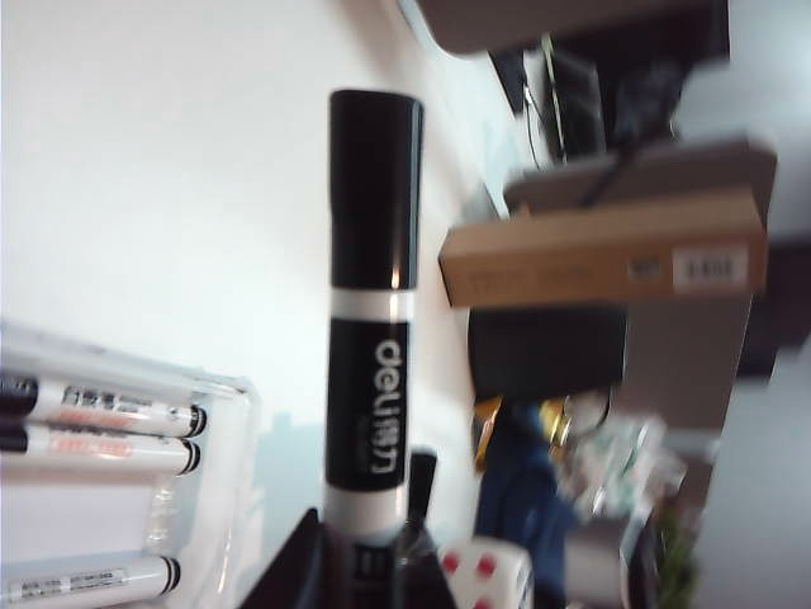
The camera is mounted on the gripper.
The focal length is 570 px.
**Width across the packaging box at pixel column 693, row 244, please. A rough figure will do.**
~4 inches

**how far between the marker at pixel column 38, row 399 and the packaging box at pixel column 693, row 244
A rough figure will do.**
~19 inches

**What does the packaging box at pixel column 693, row 244 measure lengthwise? A rough figure will do.**
~11 inches

**How do the packaging box at pixel column 693, row 244 and the marker at pixel column 38, row 399 compare, which is closer to the camera?**
the marker

